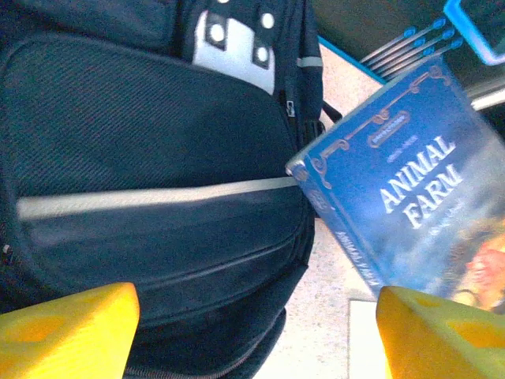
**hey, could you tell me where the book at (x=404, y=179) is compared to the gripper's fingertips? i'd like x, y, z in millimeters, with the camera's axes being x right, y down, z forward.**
(89, -40, 89)

